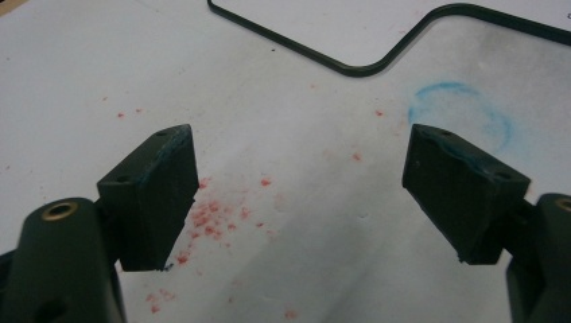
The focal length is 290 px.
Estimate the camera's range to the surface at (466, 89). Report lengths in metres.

0.150

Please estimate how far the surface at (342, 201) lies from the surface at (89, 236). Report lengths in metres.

0.097

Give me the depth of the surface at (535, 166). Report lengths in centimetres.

12.4

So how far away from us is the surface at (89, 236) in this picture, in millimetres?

61

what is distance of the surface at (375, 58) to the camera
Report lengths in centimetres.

16.8

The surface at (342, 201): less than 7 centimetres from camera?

no

